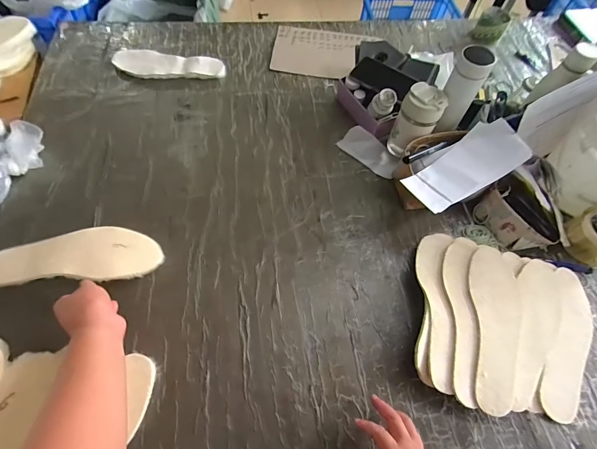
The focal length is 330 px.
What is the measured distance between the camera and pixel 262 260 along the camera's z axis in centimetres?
62.5

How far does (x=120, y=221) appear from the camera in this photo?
0.641 meters

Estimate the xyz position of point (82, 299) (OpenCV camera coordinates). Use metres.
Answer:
(-0.277, 0.097, 0.424)

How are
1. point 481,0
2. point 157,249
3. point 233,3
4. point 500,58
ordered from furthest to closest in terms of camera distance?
point 233,3, point 481,0, point 500,58, point 157,249

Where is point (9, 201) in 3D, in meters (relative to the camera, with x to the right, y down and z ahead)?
(-0.553, -0.045, 0.631)

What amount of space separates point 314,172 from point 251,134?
17.9 cm

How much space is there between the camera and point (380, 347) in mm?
561

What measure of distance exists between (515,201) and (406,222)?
222mm

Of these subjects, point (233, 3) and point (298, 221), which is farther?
point (233, 3)

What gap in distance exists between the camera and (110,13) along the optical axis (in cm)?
108.7

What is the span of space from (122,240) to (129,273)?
0.058 meters

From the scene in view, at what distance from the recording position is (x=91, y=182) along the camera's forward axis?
680mm

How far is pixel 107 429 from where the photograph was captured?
0.324 meters

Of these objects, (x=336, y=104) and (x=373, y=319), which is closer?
(x=373, y=319)

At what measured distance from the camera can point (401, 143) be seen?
2.399ft

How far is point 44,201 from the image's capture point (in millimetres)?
644

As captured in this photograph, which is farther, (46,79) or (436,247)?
(46,79)

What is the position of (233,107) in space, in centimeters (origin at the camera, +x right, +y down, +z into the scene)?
(-15.9, -28.6, 81.0)

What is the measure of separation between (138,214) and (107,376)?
36.3 cm

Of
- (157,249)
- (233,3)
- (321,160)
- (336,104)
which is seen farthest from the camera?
(233,3)

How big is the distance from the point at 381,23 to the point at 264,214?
0.742 metres

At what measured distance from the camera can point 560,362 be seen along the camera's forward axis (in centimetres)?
55.4

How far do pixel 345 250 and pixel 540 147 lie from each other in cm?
45.7
